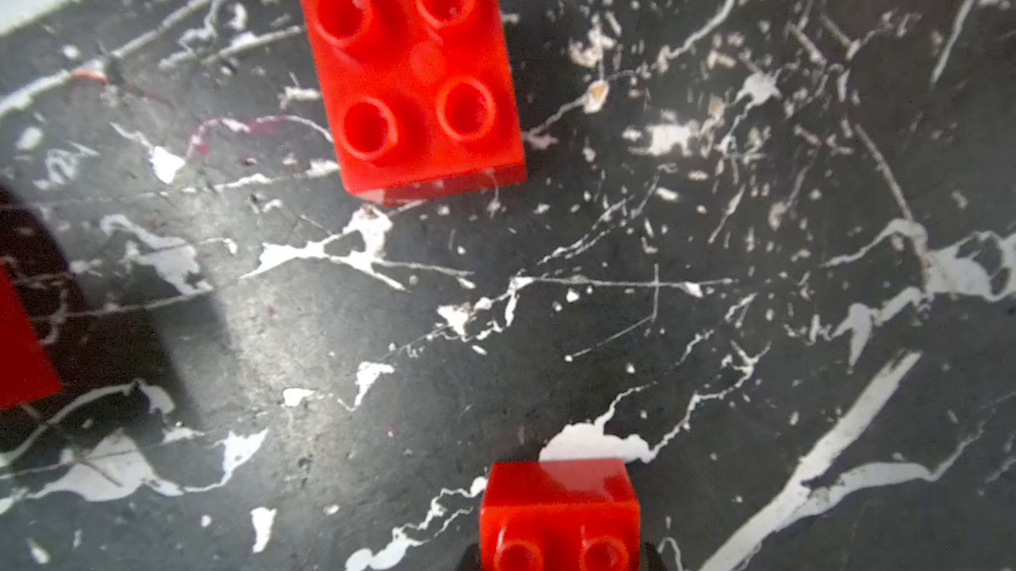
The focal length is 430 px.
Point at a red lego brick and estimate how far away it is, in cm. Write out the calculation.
Location: (404, 28)
Edges: (323, 98), (509, 65)
Apparent span = √((509 − 323)² + (98 − 65)²) = 189 px
Physical span ≈ 3.1 cm
Depth = focal length × physical span ÷ apparent span = 430 × 3.1 ÷ 189 = 7.1 cm
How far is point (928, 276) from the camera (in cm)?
10.2
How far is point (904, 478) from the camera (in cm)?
10.9
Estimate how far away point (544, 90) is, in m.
0.091
